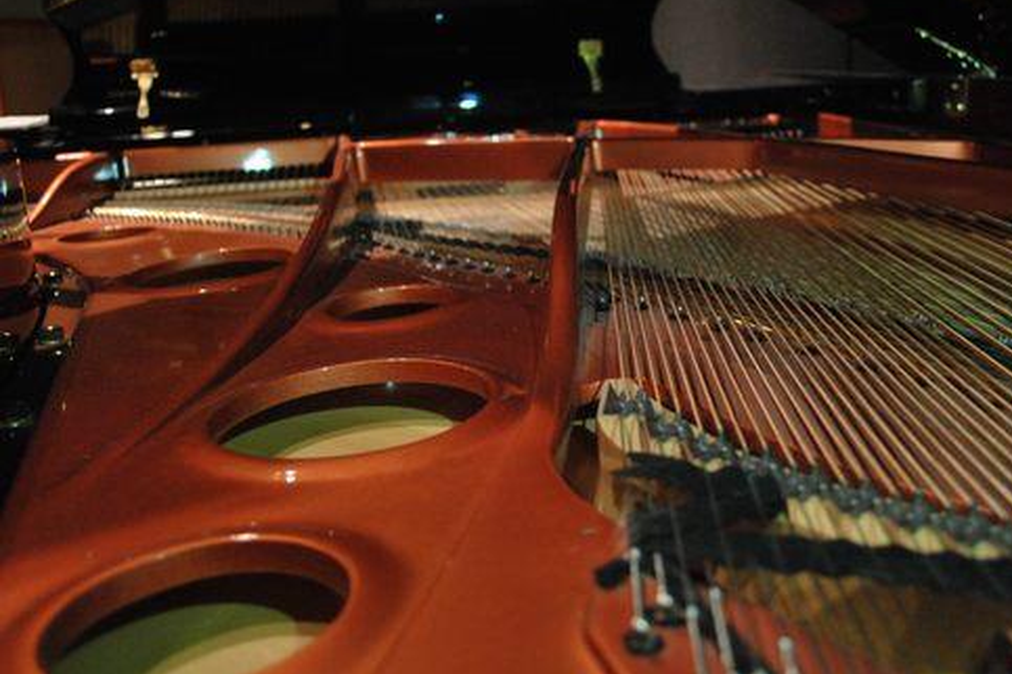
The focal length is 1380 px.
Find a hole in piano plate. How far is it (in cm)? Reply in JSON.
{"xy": [353, 421], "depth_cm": 62.3}
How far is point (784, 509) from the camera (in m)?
0.441
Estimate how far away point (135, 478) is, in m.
0.480
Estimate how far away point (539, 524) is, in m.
0.435
